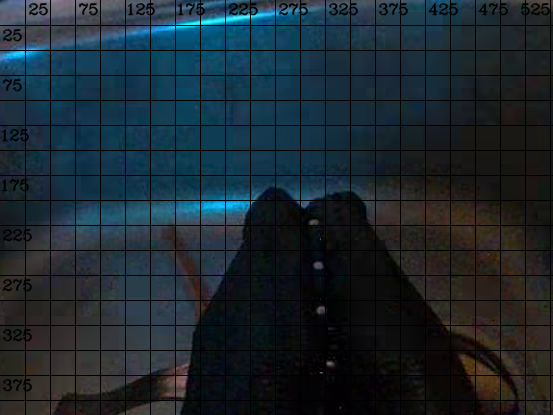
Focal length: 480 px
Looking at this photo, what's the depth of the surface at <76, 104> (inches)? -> 13.1 inches
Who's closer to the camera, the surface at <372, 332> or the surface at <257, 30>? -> the surface at <372, 332>
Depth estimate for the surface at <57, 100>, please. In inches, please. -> 13.0 inches
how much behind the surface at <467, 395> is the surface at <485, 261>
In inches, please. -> 10.6 inches
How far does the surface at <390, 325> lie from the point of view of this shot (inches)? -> 2.6 inches
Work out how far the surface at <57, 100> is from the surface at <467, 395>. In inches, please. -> 13.3 inches
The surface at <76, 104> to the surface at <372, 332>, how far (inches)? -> 12.7 inches
